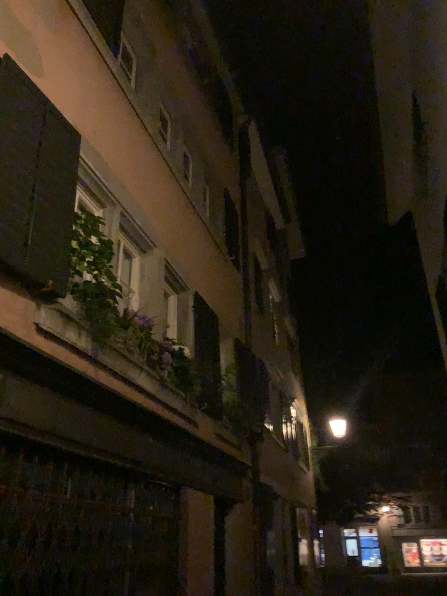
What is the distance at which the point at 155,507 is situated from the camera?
13.8ft

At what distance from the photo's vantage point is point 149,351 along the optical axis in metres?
4.22

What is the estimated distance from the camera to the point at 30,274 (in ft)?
9.37

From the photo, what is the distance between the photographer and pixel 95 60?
459 cm

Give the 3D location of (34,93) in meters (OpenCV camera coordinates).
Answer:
(-1.23, -1.30, 3.26)

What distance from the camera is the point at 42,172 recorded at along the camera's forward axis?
313 centimetres

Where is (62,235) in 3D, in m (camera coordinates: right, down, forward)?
(-1.02, -0.36, 3.19)

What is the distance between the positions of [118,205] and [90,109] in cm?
84

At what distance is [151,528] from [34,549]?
151cm

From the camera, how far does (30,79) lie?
128 inches

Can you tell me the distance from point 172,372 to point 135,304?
2.80 ft

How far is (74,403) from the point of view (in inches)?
123

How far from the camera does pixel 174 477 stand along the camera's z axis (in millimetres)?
4551

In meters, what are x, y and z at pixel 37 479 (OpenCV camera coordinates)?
(-1.10, 1.12, 2.96)

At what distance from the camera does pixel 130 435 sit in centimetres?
378
